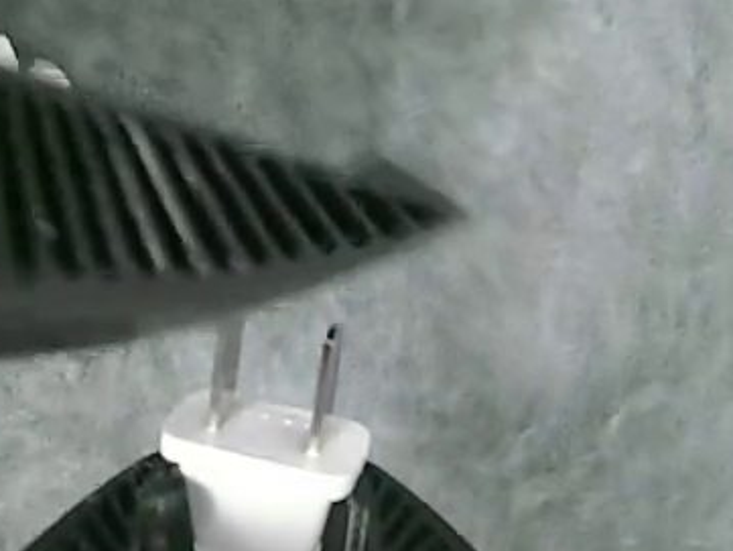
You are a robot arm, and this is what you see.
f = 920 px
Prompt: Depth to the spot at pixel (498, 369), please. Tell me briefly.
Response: Maybe 24.8 cm.

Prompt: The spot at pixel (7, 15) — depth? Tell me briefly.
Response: Depth: 20.0 cm.

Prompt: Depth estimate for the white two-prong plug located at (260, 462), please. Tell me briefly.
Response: About 12.1 cm from the camera.

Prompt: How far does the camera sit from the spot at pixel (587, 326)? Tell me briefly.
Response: About 25.2 cm.

